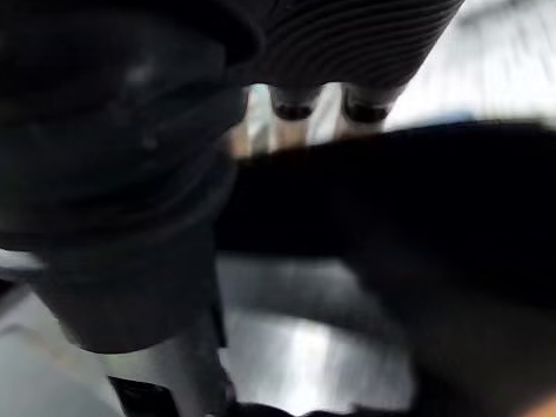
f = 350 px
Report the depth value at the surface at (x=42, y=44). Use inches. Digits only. 1.5
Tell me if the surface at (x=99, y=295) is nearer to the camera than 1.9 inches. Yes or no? No
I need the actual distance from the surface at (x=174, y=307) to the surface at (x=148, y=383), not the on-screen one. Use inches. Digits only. 0.9
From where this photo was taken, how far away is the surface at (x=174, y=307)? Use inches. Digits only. 2.7
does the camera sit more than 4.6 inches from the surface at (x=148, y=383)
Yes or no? No
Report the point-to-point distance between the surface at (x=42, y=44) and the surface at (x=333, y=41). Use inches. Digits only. 2.2
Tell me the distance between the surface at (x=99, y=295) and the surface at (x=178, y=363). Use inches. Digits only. 1.0
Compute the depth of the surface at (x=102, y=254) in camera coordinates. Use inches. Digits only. 2.3
